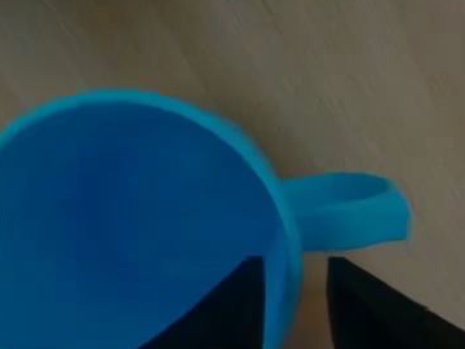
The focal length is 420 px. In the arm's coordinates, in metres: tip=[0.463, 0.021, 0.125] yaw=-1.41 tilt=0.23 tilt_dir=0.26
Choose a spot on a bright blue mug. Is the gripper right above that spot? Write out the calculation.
Bright blue mug: pixel (119, 224)
Where the gripper would land: (303, 280)
Offset right in the picture: about -0.060 m
Offset up in the picture: about 0.010 m
Picture right, in the arm's axes = (cos(yaw), sin(yaw)) = (cos(-1.41), sin(-1.41)) = (0.160, -0.987)
Picture up, in the arm's axes = (-sin(yaw), cos(yaw)) = (0.987, 0.160)
Move = offset right * picture right + offset up * picture up = -0.060 * (0.160, -0.987) + 0.010 * (0.987, 0.160) = (0.000, 0.061) m
Target = tip + move = (0.463, 0.021) + (0.000, 0.061) = (0.463, 0.082) m
Length of the move = sqrt(0.000^2 + 0.061^2) = 0.061 m
Lined up (within 0.02 m)? 0.061 >= 0.02, so no
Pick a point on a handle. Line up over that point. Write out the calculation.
Handle: pixel (346, 211)
Where the gripper would land: (303, 280)
Offset right in the picture: about 0.011 m
Offset up in the picture: about 0.018 m
Picture right, in the arm's axes = (cos(yaw), sin(yaw)) = (cos(-1.41), sin(-1.41)) = (0.160, -0.987)
Picture up, in the arm's axes = (-sin(yaw), cos(yaw)) = (0.987, 0.160)
Move = offset right * picture right + offset up * picture up = 0.011 * (0.160, -0.987) + 0.018 * (0.987, 0.160) = (0.020, -0.008) m
Target = tip + move = (0.463, 0.021) + (0.020, -0.008) = (0.483, 0.013) m
Length of the move = sqrt(0.020^2 + (-0.008)^2) = 0.022 m
Already lined up (within 0.02 m)? 0.022 >= 0.02, so no
